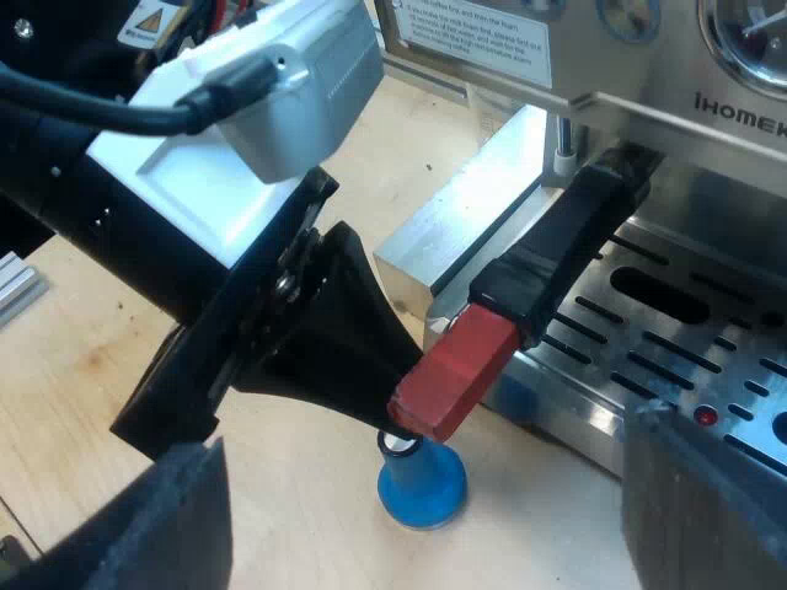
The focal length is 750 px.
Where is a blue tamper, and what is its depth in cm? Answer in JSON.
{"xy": [422, 482], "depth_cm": 40.1}
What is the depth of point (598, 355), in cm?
40.0
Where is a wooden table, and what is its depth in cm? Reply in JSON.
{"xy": [100, 357], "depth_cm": 54.6}
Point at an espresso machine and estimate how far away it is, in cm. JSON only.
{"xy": [726, 112], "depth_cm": 21.7}
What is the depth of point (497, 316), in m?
0.26
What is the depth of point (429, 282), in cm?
45.9
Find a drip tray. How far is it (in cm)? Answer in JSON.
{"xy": [689, 332], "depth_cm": 39.8}
